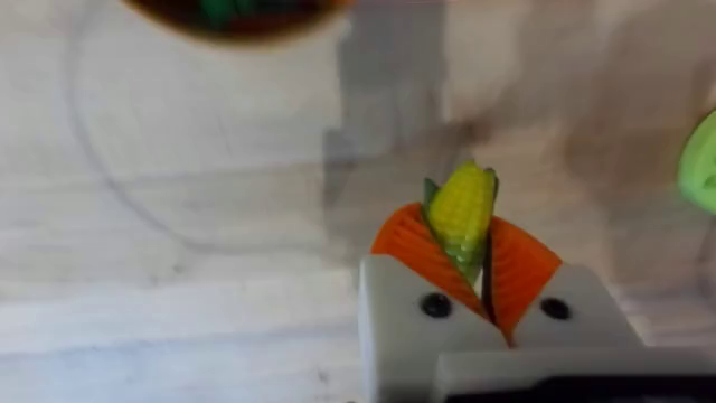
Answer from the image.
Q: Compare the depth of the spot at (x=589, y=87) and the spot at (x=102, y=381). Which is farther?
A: The spot at (x=102, y=381)
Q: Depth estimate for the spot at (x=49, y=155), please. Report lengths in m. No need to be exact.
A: 0.28 m
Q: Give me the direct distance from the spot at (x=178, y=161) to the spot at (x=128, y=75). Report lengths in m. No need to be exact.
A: 0.06 m
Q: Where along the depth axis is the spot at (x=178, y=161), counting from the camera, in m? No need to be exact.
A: 0.29 m
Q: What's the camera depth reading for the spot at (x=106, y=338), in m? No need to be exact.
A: 0.34 m
